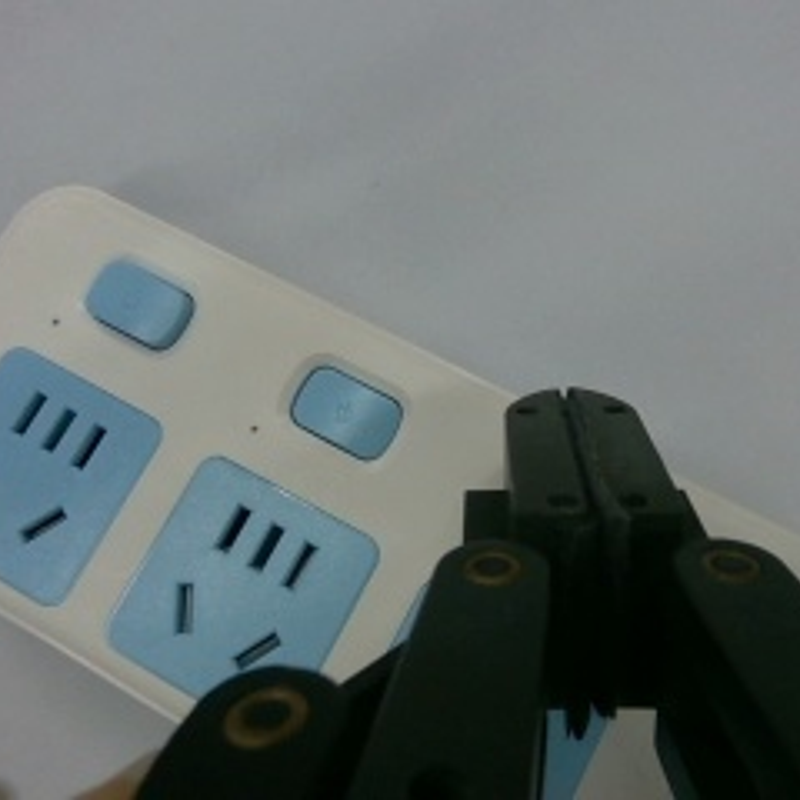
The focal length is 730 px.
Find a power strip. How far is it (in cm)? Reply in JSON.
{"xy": [165, 458], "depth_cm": 12.0}
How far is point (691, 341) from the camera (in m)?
0.154
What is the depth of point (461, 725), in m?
0.052
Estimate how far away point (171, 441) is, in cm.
12.0
